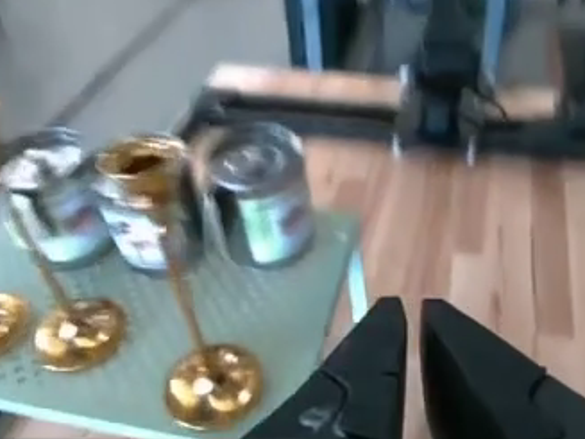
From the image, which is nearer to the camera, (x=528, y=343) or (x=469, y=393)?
(x=469, y=393)

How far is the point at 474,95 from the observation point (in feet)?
2.643

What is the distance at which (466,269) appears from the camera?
65.5 centimetres

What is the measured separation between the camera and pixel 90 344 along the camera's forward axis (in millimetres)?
428

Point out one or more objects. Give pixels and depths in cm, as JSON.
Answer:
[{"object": "shelf", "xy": [299, 292], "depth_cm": 45.5}]

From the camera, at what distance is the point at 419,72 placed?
0.775 m

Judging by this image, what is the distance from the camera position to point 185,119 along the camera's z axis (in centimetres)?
90.9

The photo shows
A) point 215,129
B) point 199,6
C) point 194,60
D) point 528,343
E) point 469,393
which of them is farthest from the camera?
point 199,6

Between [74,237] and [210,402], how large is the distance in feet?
0.618

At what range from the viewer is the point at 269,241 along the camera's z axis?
45.5 cm

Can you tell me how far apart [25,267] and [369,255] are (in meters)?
0.361

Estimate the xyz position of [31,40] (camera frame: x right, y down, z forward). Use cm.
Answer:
(-132.8, -91.6, 314.7)

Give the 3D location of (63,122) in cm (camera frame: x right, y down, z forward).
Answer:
(-94.8, -40.2, 254.8)

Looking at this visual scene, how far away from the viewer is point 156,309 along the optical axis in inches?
18.11

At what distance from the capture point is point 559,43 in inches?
105.90

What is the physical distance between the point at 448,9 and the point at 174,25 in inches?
104.03

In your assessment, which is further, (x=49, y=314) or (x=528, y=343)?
(x=528, y=343)

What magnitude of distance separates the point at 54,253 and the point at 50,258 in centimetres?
1.1
